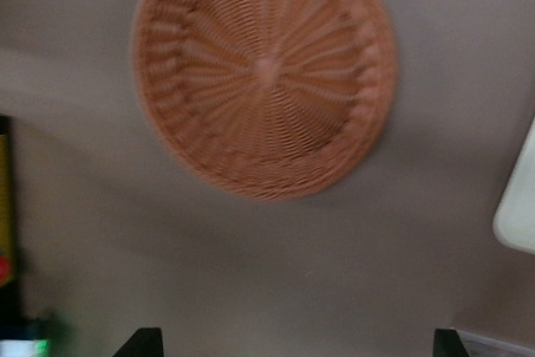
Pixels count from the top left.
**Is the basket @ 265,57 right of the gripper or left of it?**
left

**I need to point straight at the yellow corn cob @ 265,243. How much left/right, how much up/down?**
not visible

